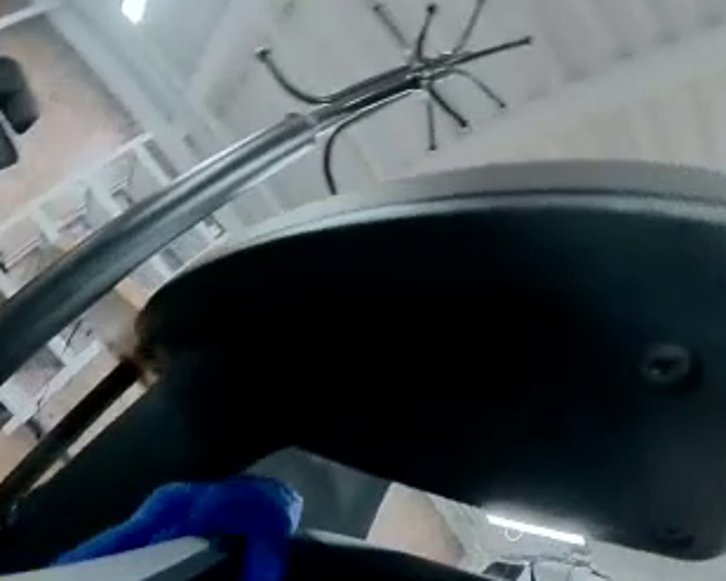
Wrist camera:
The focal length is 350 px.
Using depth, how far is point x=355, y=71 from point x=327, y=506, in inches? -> around 103.9 in
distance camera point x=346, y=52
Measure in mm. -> around 2309 mm
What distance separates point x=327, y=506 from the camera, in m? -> around 0.460 m
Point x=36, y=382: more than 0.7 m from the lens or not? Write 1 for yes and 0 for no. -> 1
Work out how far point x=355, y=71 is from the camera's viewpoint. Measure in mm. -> around 2368 mm
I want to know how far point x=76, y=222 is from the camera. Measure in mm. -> around 2108 mm
